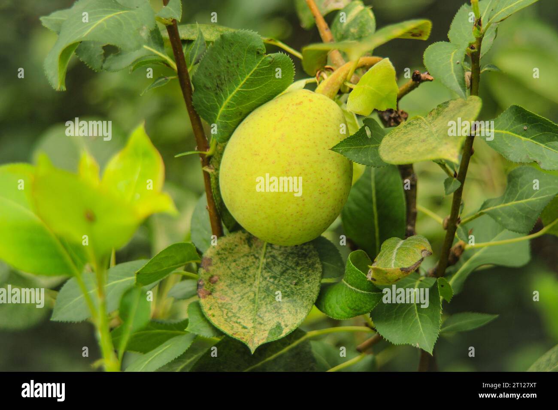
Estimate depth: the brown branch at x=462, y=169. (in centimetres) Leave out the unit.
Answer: 39.9
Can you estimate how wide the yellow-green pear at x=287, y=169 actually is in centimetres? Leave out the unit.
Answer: 6.1
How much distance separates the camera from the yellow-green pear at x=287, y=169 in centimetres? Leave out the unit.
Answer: 39.0
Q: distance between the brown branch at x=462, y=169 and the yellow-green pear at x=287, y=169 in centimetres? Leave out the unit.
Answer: 8.2
